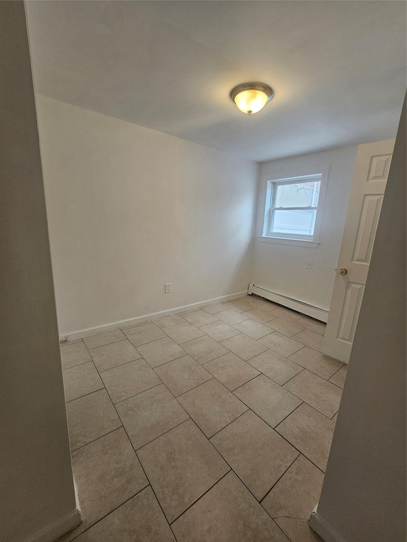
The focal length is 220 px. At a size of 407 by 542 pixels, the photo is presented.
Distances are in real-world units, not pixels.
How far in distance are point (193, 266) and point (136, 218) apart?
111cm

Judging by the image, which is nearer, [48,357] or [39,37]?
[48,357]

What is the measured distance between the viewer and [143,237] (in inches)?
108

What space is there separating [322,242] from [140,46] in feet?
9.53

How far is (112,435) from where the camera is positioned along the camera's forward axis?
139 centimetres

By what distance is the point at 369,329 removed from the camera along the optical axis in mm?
775

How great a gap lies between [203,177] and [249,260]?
173 cm

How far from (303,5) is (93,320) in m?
3.00

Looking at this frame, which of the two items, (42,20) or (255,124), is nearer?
(42,20)

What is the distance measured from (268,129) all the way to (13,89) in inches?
94.6

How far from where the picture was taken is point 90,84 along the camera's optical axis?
5.56 ft

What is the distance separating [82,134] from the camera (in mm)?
2133

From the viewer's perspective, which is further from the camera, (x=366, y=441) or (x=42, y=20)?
(x=42, y=20)

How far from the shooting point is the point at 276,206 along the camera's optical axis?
3756 mm

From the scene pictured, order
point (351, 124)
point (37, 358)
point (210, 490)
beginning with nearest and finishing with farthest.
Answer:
point (37, 358) < point (210, 490) < point (351, 124)

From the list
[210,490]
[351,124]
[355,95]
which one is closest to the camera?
[210,490]

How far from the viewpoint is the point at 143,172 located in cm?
256

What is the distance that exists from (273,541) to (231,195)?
3.52 meters

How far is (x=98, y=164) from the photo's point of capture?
2.27 meters

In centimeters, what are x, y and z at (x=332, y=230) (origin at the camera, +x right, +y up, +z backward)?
(178, 56, -297)

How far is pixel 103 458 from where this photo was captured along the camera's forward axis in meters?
1.26

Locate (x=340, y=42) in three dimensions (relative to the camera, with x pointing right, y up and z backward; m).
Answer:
(0.78, 1.30, -1.22)

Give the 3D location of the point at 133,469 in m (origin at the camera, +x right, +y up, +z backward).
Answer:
(-0.39, -1.11, -1.21)
